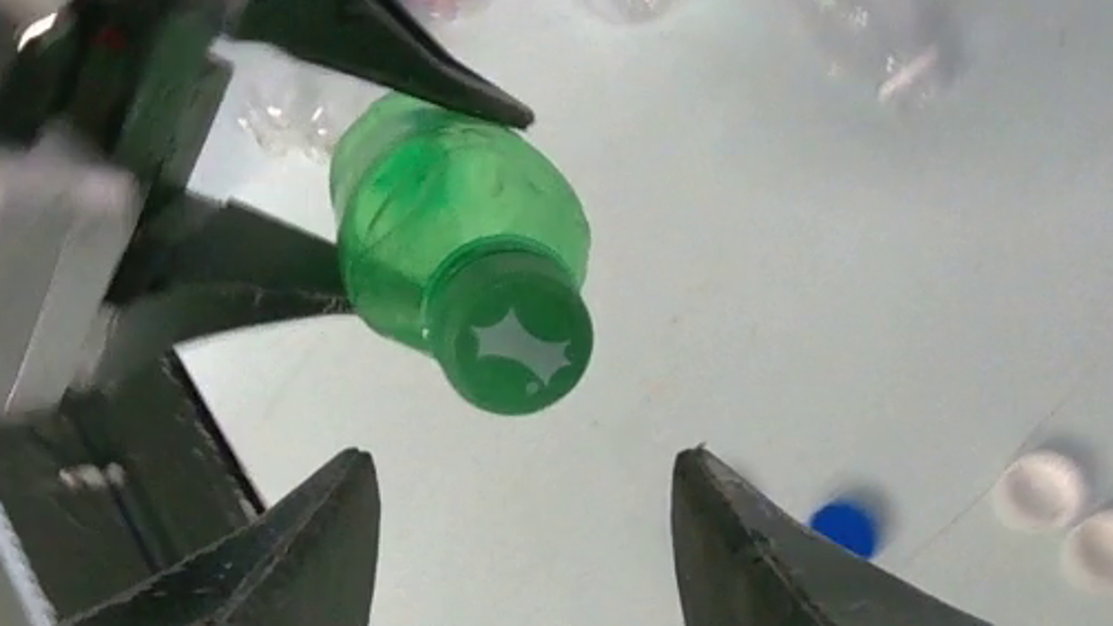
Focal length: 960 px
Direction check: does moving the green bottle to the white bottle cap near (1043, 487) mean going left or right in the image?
right
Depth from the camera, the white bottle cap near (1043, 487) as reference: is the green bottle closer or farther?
closer
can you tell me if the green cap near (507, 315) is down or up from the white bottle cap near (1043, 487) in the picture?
up
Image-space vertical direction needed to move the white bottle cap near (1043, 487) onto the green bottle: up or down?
up
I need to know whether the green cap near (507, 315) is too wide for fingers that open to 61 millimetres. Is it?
no
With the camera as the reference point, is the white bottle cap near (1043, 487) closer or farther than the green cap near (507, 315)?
farther
